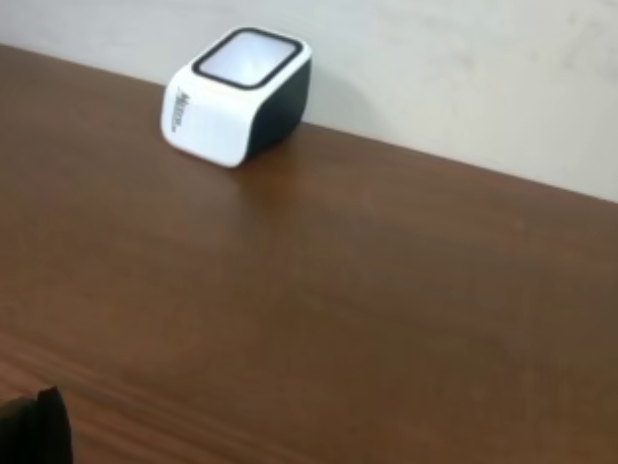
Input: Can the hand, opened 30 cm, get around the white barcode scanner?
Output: yes
